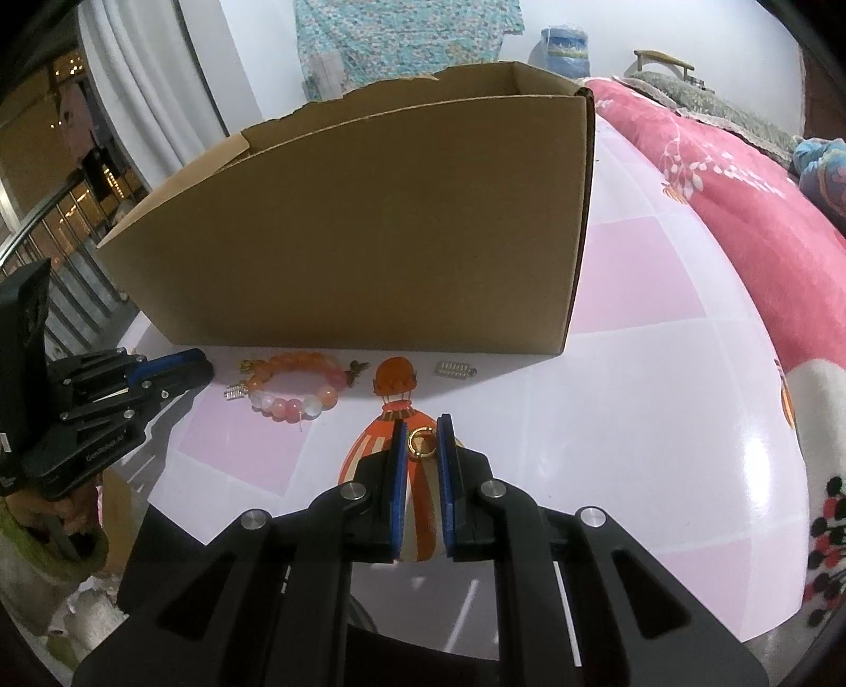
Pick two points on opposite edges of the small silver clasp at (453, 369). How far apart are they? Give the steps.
True size ≈ 1.9 cm
Endpoints: (435, 368), (477, 372)
Size in the image = √((477 - 435)² + (372 - 368)²) = 42 px
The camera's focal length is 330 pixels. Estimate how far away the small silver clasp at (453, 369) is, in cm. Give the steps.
Depth = focal length · true size / size in the image = 330 · 1.9 / 42 = 14.9 cm
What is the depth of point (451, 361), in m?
0.15
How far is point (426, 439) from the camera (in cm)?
12.6
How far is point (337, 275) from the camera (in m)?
0.12
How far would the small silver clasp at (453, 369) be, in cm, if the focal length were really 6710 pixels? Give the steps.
Depth = focal length · true size / size in the image = 6710 · 1.9 / 42 = 303.5 cm
